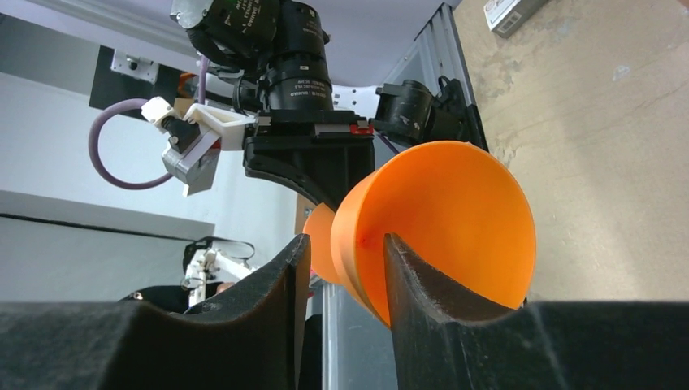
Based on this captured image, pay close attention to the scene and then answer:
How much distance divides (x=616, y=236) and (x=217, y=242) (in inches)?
103.71

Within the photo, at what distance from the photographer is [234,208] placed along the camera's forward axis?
9.071 feet

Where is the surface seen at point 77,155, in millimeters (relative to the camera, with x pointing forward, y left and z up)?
(2340, 1836, 303)

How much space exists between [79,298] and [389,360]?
8.316 feet

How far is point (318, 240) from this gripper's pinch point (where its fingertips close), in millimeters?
142

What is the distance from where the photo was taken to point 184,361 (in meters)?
0.04

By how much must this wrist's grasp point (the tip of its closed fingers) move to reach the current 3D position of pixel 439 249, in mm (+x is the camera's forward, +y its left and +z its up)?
(22, -44, -9)

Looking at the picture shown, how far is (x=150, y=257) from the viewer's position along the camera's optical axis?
2579 mm

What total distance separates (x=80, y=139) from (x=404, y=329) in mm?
2989

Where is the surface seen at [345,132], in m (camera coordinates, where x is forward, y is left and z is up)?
(0.278, 0.004, 0.054)

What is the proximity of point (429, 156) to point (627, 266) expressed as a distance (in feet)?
0.97

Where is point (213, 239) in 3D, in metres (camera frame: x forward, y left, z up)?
(2.617, 1.025, -0.286)

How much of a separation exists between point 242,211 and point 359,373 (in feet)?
7.49

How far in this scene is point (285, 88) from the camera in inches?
11.10

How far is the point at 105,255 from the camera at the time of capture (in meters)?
2.45

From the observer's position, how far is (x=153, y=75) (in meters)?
1.08

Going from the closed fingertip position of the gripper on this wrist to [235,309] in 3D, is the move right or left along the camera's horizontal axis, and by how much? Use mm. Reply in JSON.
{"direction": "left", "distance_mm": 21}

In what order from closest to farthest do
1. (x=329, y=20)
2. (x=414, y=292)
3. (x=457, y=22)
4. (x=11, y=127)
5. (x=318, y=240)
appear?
1. (x=414, y=292)
2. (x=318, y=240)
3. (x=457, y=22)
4. (x=329, y=20)
5. (x=11, y=127)

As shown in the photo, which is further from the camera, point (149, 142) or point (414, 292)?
point (149, 142)

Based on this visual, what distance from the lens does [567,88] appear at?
417mm

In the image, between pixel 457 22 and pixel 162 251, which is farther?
pixel 162 251

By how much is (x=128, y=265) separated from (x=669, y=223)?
114.56 inches

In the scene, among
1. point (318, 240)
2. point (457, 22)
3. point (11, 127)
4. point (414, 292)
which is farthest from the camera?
point (11, 127)

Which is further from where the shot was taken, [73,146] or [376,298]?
[73,146]

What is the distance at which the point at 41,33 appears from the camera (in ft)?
8.19

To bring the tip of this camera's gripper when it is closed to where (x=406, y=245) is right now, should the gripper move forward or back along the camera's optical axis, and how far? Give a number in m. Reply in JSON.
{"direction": "back", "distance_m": 0.027}

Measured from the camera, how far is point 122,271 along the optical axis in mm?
2464
